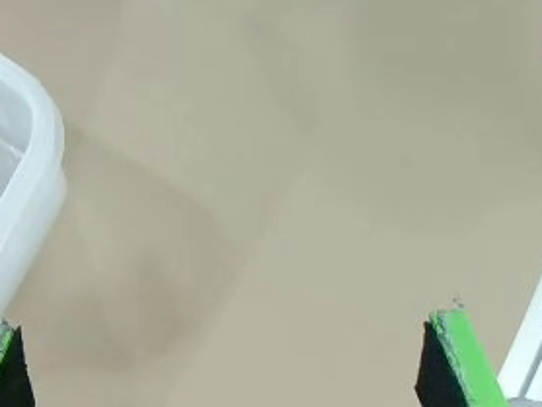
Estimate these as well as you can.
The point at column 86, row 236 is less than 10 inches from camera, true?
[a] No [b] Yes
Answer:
[a]
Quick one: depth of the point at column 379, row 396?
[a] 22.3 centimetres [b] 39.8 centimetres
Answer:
[b]
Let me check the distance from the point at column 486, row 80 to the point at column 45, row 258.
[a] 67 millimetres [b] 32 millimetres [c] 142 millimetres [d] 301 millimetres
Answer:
[d]
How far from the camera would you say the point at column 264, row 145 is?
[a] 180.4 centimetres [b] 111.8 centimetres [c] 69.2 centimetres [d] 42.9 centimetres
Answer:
[d]
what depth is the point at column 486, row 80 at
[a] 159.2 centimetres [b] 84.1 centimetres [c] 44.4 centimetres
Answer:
[c]
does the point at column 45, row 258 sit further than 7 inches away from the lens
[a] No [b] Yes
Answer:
[b]
